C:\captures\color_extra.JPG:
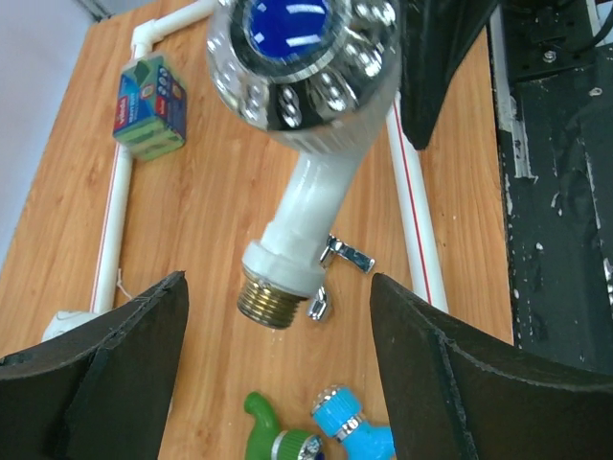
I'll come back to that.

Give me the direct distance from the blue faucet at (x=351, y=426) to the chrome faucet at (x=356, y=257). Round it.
15 cm
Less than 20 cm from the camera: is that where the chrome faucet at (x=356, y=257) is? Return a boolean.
false
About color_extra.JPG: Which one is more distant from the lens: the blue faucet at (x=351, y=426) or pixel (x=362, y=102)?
the blue faucet at (x=351, y=426)
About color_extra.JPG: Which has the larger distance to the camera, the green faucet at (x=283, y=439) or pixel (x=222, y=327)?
pixel (x=222, y=327)
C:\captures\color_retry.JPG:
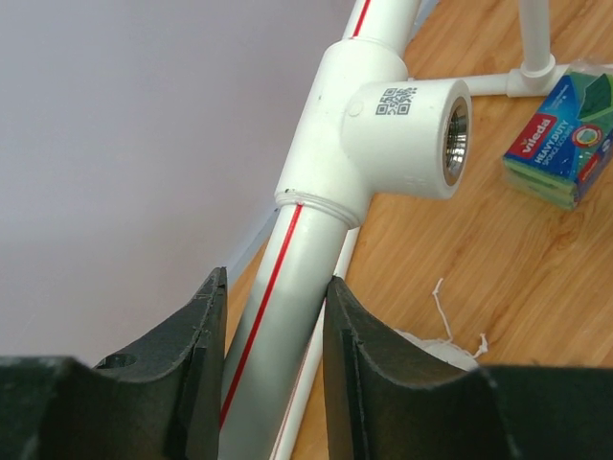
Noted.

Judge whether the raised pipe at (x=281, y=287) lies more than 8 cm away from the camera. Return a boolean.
true
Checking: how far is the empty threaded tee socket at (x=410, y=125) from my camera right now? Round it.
13 cm
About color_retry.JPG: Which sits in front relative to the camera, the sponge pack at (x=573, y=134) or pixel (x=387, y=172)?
pixel (x=387, y=172)
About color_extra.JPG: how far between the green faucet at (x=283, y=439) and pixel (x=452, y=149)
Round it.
31 cm
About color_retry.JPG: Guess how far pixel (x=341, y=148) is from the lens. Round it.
14 cm
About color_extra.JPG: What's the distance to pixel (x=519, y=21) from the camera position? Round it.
43 cm
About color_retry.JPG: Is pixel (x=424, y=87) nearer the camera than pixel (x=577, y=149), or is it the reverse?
pixel (x=424, y=87)
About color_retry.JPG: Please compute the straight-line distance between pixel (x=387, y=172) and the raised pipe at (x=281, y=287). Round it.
5 cm
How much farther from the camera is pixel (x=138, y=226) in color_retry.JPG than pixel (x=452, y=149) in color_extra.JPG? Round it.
13 cm
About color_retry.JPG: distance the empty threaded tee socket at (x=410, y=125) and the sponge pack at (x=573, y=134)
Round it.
38 cm
